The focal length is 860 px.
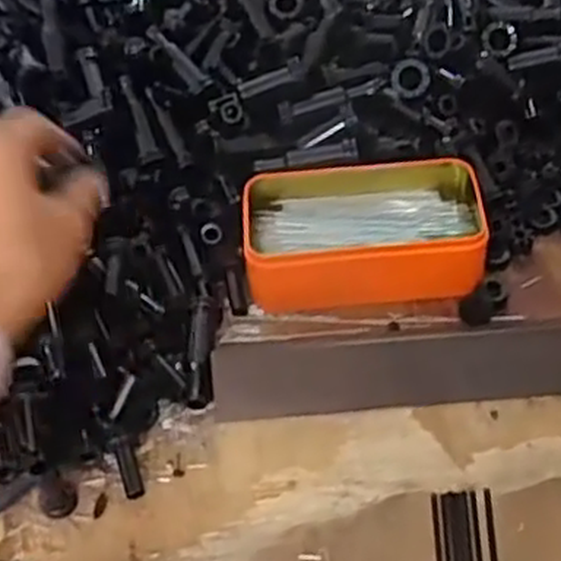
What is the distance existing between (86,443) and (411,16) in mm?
368

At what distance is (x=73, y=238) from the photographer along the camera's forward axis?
41.2 cm

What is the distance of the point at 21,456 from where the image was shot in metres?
0.465

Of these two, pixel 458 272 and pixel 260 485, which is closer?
pixel 260 485

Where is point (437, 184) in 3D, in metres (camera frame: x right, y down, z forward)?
(0.101, -0.061, 0.549)

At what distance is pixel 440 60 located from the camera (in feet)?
1.882

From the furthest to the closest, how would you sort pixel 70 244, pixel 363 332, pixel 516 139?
pixel 516 139
pixel 363 332
pixel 70 244

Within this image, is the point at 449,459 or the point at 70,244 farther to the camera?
the point at 449,459

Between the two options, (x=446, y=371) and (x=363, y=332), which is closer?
(x=446, y=371)

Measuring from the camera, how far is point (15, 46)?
58.7 centimetres

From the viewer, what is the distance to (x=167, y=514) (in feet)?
1.467

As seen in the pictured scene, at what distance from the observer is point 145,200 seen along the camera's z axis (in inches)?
21.81

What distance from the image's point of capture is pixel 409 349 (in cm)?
46.5

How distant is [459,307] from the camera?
51.1cm

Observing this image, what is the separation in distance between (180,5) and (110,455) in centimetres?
31.8

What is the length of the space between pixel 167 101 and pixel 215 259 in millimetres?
124

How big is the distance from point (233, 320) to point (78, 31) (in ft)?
0.811

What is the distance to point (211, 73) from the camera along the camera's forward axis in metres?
0.586

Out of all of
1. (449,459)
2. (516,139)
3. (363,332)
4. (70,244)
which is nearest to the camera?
(70,244)

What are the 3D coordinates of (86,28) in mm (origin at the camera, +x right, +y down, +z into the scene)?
(-135, -177, 623)

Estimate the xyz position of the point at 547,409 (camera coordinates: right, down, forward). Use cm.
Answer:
(14.7, 7.1, 46.6)

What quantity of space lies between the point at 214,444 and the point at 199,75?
251 mm

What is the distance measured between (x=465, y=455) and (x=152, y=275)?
215 mm
